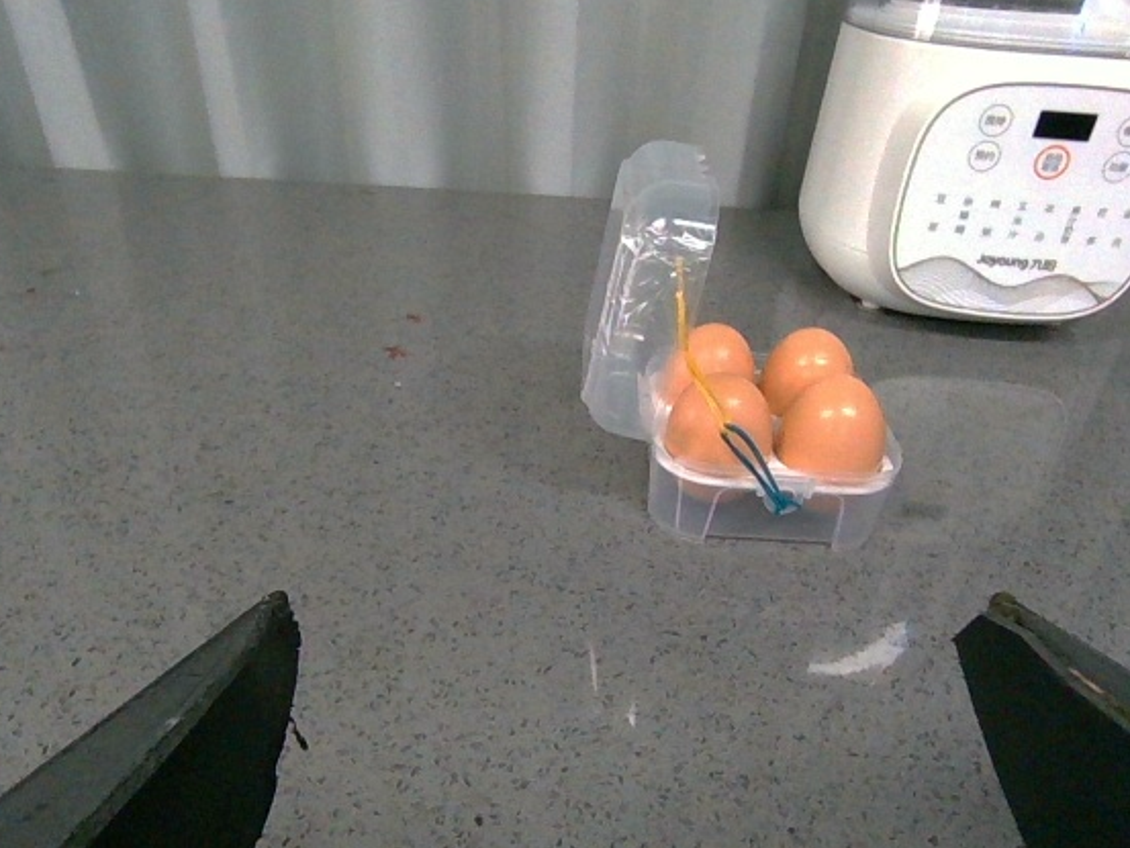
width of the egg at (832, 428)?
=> 4.0 cm
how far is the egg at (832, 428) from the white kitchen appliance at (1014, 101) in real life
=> 25.8 cm
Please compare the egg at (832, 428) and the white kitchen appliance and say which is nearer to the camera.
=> the egg
